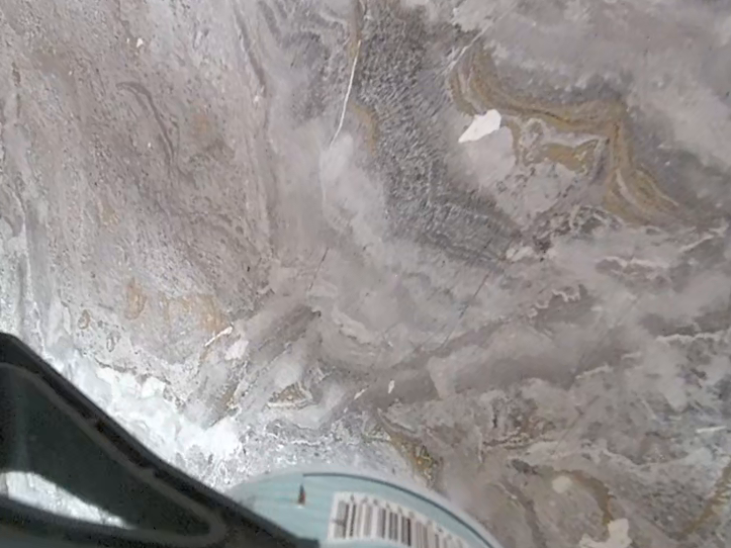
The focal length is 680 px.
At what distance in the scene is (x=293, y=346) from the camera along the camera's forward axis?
0.794 ft

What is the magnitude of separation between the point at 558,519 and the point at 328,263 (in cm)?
10.7

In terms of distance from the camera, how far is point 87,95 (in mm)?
308

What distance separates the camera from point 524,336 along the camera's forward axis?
0.20m

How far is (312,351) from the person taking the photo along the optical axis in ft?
0.78

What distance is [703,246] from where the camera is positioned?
7.40 inches

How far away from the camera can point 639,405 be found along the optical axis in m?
0.19

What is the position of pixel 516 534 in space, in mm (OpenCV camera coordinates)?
(43, 73, 199)

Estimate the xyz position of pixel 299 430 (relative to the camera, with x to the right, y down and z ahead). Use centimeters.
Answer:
(-2.5, 5.3, 23.7)

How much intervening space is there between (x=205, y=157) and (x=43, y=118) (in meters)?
0.11

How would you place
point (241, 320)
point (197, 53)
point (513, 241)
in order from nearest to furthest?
point (513, 241)
point (241, 320)
point (197, 53)

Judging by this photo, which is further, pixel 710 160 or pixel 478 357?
pixel 478 357

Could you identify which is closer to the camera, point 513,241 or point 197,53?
point 513,241

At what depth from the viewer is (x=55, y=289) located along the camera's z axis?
1.012 ft

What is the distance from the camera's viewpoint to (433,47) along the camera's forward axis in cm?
23.0

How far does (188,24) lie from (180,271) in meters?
0.09

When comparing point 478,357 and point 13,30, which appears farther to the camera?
point 13,30

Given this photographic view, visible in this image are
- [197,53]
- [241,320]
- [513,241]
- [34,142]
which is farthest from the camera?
[34,142]

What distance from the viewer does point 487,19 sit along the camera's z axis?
0.22 meters

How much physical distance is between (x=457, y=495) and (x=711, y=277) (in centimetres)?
8.8

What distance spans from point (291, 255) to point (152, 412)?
0.295 ft

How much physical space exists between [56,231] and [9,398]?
8.73 inches

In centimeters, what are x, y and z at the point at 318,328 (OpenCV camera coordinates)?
(-1.8, 1.9, 23.8)
